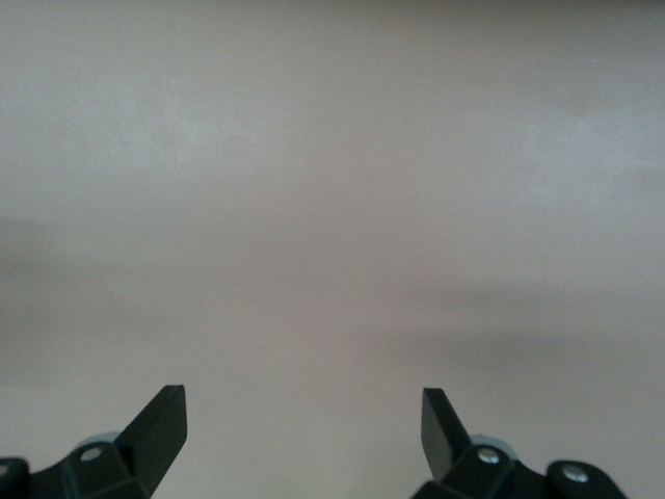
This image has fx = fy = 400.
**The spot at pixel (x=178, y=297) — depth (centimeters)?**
About 57.1 cm.

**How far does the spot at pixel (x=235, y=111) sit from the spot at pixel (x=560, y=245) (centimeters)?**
About 48.3 cm.

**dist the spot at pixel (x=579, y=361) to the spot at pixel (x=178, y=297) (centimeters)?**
About 58.6 cm.

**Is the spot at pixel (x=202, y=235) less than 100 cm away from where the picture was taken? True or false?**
True.

